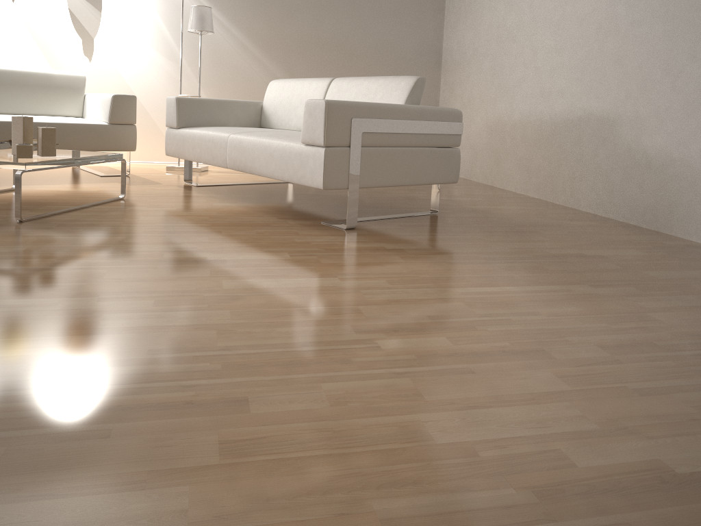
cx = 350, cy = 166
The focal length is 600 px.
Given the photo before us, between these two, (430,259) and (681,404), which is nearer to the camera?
(681,404)

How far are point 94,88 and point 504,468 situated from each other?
16.5 feet

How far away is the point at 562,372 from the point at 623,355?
8.3 inches

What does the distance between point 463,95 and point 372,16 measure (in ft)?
3.80

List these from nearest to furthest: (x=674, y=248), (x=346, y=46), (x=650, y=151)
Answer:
1. (x=674, y=248)
2. (x=650, y=151)
3. (x=346, y=46)

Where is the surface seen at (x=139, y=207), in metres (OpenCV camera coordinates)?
(-1.06, 0.21, 3.01)

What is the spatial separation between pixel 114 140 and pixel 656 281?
3.39 m

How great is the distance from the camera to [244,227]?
264cm

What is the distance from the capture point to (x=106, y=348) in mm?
1277

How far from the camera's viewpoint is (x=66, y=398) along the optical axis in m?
1.06

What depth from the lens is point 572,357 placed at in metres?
1.36

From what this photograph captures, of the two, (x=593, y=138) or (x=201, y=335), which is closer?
(x=201, y=335)

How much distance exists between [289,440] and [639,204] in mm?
2792

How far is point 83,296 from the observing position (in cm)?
161

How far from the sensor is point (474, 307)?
1.68m

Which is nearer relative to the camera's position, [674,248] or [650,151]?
[674,248]

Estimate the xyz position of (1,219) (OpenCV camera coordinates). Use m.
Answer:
(-1.49, 0.22, 2.57)

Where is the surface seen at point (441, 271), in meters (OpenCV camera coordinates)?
(0.31, 0.36, 2.05)

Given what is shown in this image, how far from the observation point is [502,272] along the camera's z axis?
6.84 ft

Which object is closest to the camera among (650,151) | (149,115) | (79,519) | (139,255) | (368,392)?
(79,519)

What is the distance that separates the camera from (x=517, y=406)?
111 cm

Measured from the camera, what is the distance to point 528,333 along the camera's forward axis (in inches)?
58.9

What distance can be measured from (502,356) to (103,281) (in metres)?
1.14
